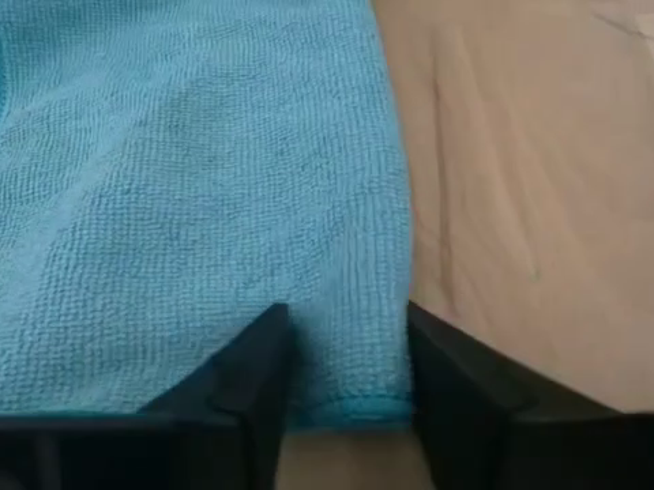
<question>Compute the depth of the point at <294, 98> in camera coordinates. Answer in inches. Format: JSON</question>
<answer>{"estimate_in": 5.2}</answer>
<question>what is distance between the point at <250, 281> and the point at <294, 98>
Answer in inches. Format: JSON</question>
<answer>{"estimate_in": 2.3}</answer>
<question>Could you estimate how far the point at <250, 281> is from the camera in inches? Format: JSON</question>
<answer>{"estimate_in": 4.2}</answer>
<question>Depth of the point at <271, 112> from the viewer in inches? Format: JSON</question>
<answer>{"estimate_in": 5.2}</answer>
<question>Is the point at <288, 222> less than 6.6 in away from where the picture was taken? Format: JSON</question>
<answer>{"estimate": true}</answer>
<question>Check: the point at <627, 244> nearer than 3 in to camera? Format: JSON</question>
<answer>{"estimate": false}</answer>
